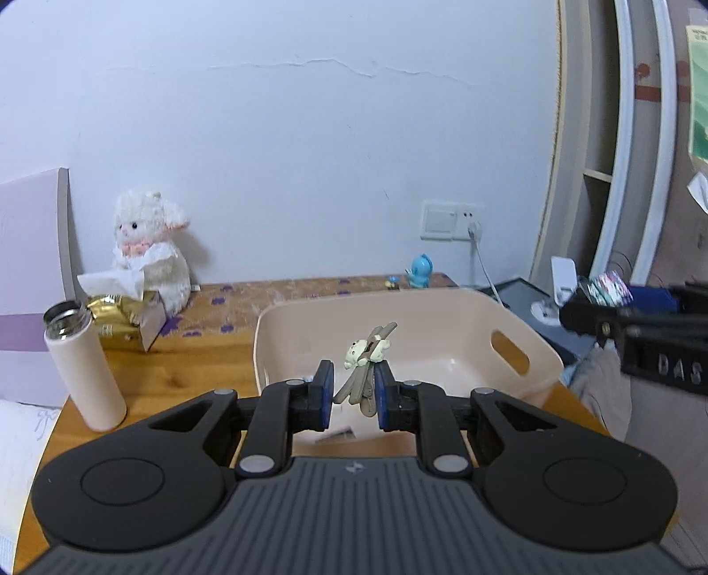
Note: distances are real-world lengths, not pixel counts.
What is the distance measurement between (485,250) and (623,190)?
0.419 m

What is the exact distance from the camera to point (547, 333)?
2.080 ft

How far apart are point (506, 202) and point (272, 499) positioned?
2.848 ft

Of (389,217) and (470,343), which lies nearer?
(470,343)

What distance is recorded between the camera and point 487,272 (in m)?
0.851

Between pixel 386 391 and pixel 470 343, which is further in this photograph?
pixel 470 343

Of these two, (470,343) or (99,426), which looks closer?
(99,426)

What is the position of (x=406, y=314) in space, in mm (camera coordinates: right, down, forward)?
(69, 35, 427)

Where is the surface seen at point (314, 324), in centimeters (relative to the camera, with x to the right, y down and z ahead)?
(-4.8, 4.5, 39.3)

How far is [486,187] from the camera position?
0.735 meters

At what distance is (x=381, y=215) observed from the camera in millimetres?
702

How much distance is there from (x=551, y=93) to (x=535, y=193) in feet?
0.966

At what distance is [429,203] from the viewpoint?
718 mm

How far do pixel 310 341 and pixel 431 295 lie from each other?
167 millimetres

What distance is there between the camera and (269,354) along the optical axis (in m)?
0.362

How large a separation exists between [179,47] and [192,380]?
59.0 centimetres

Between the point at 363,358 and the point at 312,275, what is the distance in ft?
1.902

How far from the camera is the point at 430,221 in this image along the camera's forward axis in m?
0.736

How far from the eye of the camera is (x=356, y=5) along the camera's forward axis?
47.8cm

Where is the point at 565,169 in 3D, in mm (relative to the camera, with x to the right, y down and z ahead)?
(591, -332, 743)

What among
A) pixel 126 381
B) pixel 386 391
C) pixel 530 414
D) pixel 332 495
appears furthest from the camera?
pixel 126 381

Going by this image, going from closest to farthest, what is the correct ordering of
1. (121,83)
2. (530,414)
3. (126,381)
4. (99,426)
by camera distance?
(530,414), (99,426), (126,381), (121,83)

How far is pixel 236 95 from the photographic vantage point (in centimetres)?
51.3
